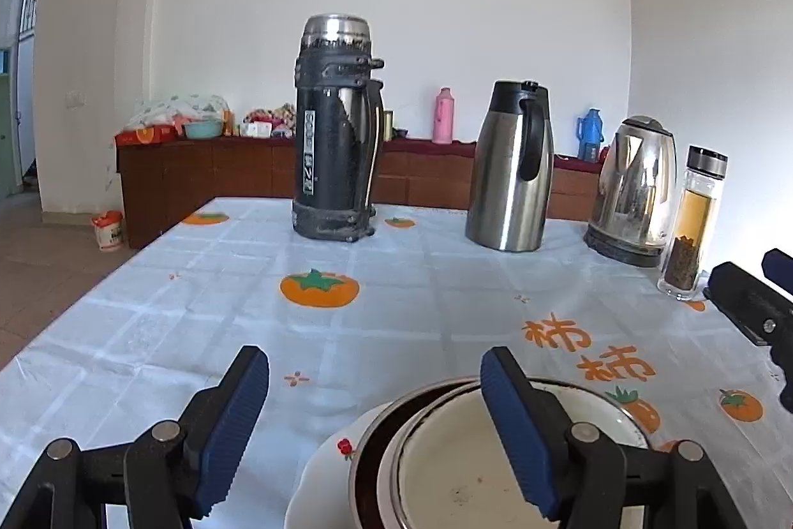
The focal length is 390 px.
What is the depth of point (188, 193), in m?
2.317
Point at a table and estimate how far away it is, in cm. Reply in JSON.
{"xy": [164, 321], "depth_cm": 34.4}
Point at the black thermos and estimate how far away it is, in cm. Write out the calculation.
Pixel: (337, 130)
Endpoints: (295, 127), (384, 129)
Size in pixels = sqrt((384 - 295)^2 + (129 - 127)^2) = 89 px
Actual size ≈ 12.7 cm
Distance = focal length * actual size / size in pixels = 390 * 12.7 / 89 = 55.7 cm
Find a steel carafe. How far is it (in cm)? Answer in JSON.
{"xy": [509, 168], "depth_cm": 54.3}
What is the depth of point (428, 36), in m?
2.267
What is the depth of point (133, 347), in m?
0.301
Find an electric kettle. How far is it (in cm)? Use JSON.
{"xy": [633, 194], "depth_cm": 54.8}
